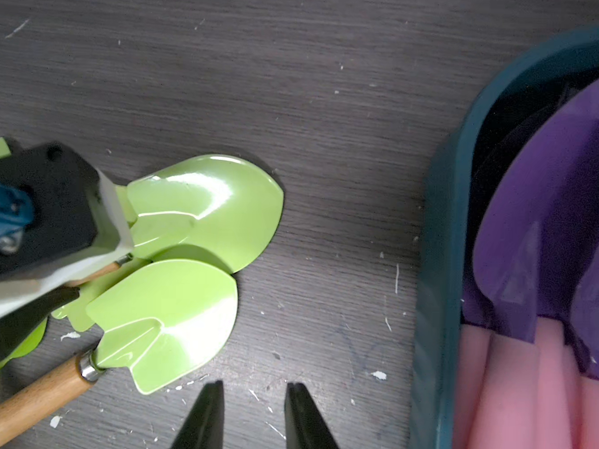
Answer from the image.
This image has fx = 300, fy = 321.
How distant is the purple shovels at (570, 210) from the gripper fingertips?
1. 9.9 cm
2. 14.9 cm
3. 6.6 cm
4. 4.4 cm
2.
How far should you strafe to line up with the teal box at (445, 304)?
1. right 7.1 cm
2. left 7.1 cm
1.
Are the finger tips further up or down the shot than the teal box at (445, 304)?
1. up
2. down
2.
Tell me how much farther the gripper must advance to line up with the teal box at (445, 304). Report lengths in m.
0.029 m
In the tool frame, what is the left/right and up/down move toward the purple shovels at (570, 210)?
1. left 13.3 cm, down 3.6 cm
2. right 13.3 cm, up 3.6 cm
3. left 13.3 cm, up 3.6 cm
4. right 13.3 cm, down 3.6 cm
2.
